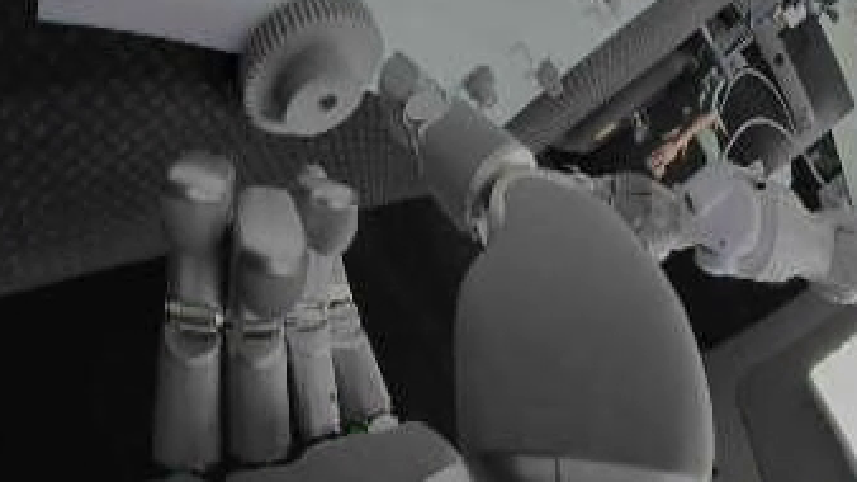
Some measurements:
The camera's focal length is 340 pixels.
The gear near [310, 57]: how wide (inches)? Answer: 2.3in
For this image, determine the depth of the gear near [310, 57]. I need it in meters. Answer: 0.115m
